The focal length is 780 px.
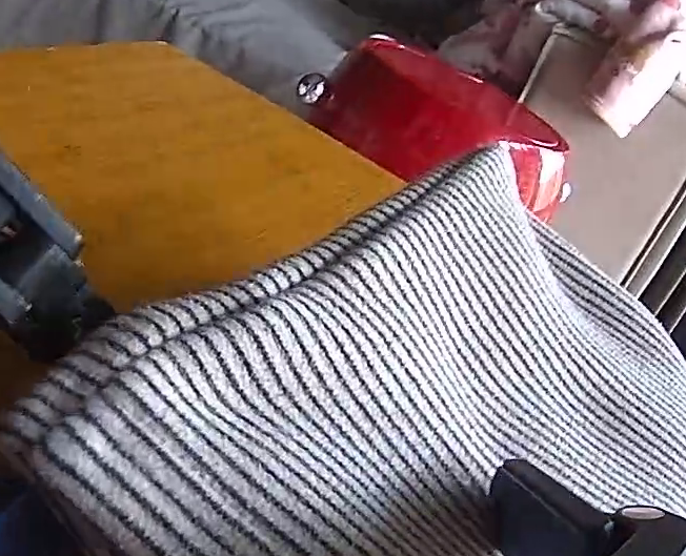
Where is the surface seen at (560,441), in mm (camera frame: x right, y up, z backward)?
(45, -33, -154)

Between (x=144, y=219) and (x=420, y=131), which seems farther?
(x=420, y=131)

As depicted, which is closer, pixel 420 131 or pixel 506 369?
pixel 506 369

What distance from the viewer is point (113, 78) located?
1.460ft

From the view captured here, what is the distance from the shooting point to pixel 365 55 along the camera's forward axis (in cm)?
70.5

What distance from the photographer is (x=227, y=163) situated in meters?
0.411

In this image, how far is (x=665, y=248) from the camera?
40.63 inches

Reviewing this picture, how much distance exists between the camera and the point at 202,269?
311 millimetres

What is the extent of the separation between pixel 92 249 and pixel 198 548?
20.1 centimetres

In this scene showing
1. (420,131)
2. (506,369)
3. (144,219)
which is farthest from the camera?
(420,131)

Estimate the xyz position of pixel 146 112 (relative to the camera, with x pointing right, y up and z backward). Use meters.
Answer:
(-0.108, 0.093, -0.423)

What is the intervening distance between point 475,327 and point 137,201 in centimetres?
21.9

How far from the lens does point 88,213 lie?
0.308 metres

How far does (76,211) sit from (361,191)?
19.3cm

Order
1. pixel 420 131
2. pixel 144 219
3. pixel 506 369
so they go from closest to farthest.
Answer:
pixel 506 369
pixel 144 219
pixel 420 131

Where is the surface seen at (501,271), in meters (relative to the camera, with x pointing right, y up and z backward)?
(0.034, 0.001, -0.166)

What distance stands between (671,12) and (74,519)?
3.102 ft

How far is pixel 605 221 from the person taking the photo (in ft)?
3.075

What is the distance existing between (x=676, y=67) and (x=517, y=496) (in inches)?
34.63

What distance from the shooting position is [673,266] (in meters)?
1.117

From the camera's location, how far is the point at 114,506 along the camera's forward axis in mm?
105

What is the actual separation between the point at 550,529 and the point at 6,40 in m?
1.301
